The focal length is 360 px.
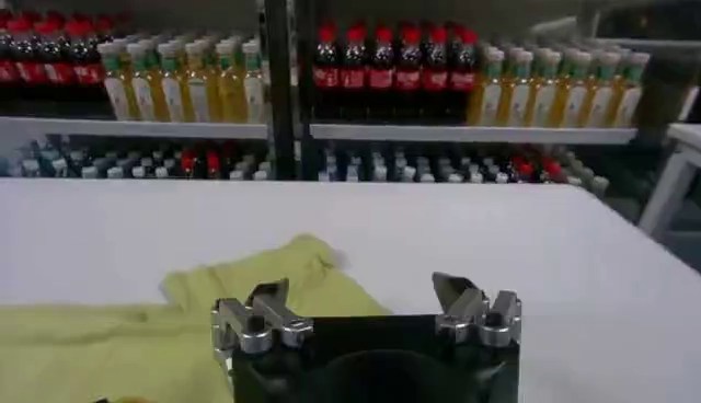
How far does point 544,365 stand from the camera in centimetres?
25.9

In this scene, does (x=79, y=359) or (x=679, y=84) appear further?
(x=679, y=84)

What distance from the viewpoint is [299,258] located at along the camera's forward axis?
34.7cm

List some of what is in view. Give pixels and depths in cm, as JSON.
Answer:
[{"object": "shirt", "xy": [144, 341], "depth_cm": 26.8}]

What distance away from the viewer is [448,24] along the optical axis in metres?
1.08

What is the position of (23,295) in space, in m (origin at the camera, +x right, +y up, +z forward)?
(-0.282, -0.074, 0.306)

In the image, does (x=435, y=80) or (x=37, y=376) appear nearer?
(x=37, y=376)

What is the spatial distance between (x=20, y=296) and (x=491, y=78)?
99.1cm

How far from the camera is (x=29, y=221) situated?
0.40 metres

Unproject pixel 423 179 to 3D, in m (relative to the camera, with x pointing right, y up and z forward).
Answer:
(0.202, 0.087, 1.069)

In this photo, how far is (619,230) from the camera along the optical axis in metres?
0.42

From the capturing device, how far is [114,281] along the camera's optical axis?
0.32 metres

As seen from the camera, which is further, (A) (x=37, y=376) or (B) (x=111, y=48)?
(B) (x=111, y=48)

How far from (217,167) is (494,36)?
0.97 meters

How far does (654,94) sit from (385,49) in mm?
709

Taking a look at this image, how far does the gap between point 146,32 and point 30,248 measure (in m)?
0.99

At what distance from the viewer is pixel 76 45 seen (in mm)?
914

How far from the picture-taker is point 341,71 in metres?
0.94
